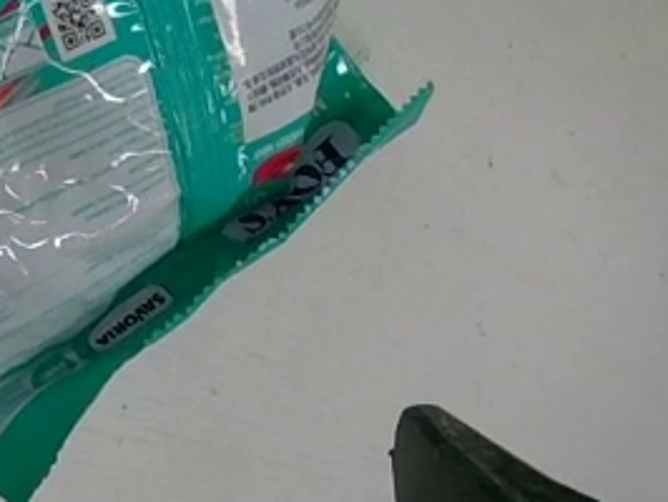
Q: Work out how far the point at (33, 317) is from the camera's viewpoint. (Unit: inches) Round it.
A: 8 inches.
Q: How far is the point at (257, 8) from where the picture was taken? (Unit: inches) Round it.
A: 8 inches.
Q: The point at (272, 179) is how far from the camera? (Unit: inches) Round it.
A: 9 inches.
Q: the depth at the point at (292, 1)? (Unit: inches) Round it.
A: 8 inches.
